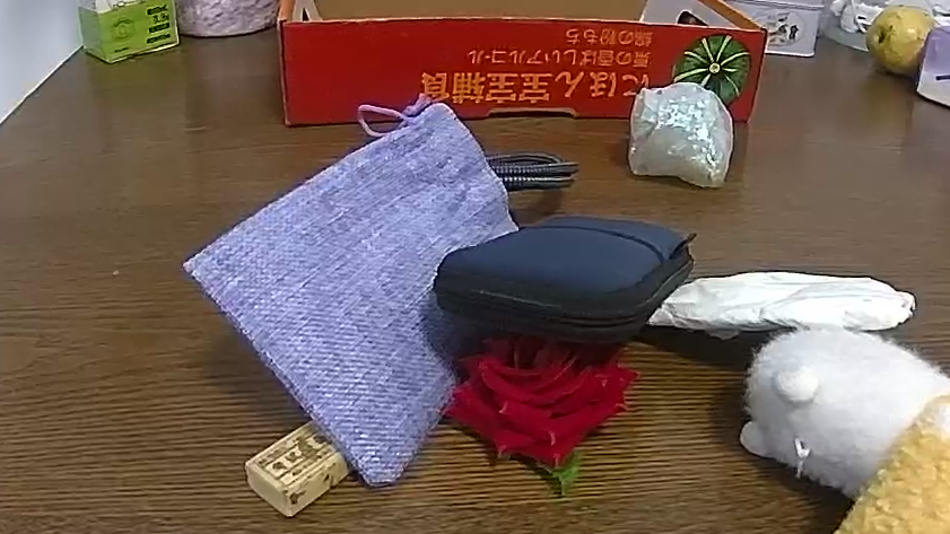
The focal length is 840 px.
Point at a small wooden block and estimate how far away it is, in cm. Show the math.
Location: (297, 470)
Endpoints: (259, 496), (331, 445)
Size in the image = sqrt((331 - 259)^2 + (496 - 445)^2) = 88 px
Real size ≈ 2.9 cm
Depth = focal length * real size / size in the image = 840 * 2.9 / 88 = 27.7 cm
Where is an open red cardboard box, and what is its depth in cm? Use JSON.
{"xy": [521, 69], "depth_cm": 52.2}
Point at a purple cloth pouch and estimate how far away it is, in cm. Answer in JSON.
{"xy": [351, 283], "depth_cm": 28.8}
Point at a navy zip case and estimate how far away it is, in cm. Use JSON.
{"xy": [566, 278], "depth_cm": 26.2}
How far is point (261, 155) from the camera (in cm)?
49.4
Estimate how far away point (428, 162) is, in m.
0.331
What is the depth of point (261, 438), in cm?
29.1
